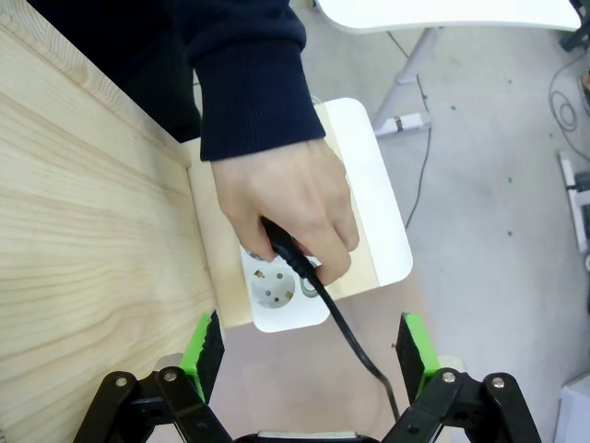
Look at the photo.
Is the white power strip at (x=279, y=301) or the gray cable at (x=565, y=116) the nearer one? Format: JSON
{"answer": "white power strip"}
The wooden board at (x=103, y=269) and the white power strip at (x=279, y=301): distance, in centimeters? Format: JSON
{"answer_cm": 16.6}
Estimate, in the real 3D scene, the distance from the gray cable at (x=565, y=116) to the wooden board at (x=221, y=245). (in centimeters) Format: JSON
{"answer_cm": 199.6}
